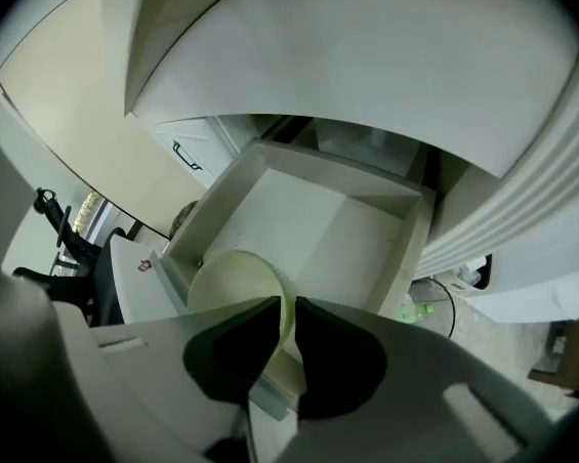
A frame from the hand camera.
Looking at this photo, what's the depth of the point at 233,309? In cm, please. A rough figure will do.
9
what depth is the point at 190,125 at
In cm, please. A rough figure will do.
21
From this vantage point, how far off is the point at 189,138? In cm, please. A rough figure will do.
27
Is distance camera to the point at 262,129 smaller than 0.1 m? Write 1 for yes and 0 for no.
0
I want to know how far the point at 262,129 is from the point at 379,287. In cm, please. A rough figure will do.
30
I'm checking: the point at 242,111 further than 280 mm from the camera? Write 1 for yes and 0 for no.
0
